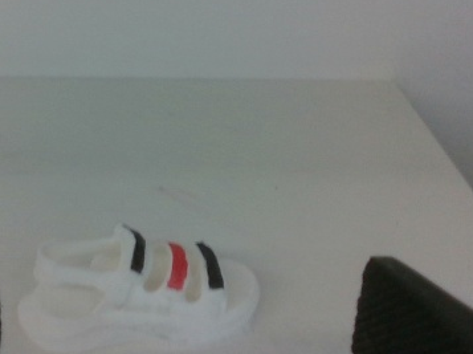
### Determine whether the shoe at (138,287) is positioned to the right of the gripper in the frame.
no

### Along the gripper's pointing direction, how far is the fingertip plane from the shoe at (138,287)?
That'd be 168 mm.

